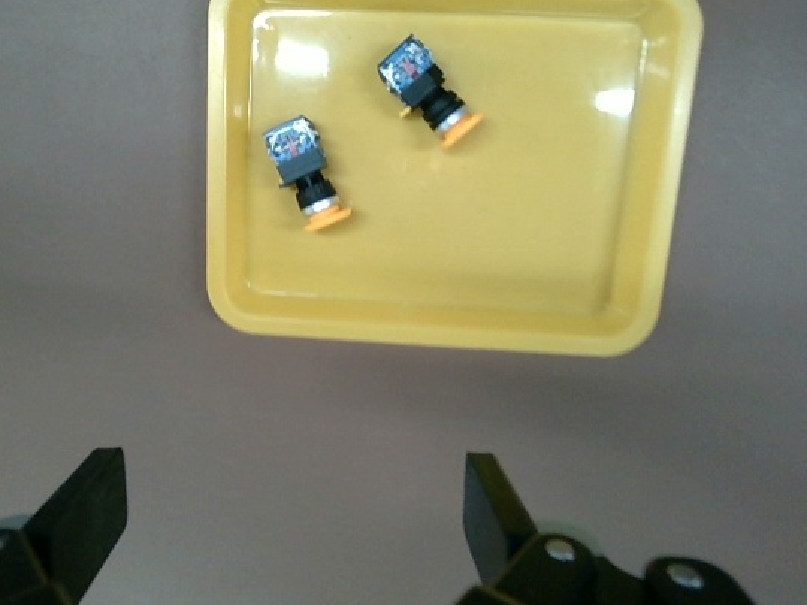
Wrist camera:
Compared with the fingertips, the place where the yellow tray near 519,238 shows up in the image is higher.
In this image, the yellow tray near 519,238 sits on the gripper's right.
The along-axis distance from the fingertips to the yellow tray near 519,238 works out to 0.298 meters.
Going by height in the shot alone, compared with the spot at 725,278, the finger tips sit lower.
